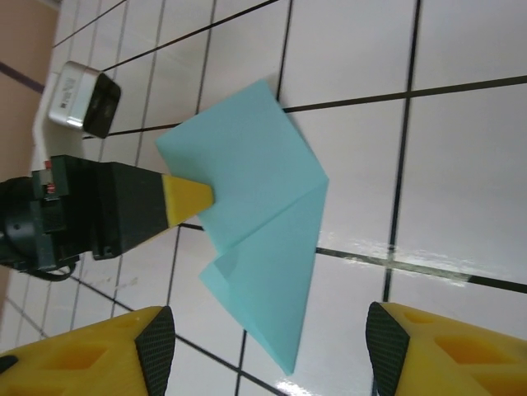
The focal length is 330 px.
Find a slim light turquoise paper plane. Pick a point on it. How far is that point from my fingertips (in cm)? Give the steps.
Where the fingertips would meet: at (270, 321), depth ≈ 9.3 cm
Slim light turquoise paper plane: at (242, 148), depth ≈ 24.2 cm
Forward = object depth - fingertip depth = 24.2 - 9.3 = 14.9 cm
Right of the fingertips ≈ -1.7 cm
Down from the fingertips ≈ -7.4 cm
Total distance = sqrt(forward^2 + right^2 + down^2) = sqrt(14.9^2 + (-1.7)^2 + (-7.4)^2) = 16.7 cm
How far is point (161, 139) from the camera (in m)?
0.248
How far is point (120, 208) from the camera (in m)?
0.210
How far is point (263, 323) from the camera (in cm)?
21.4
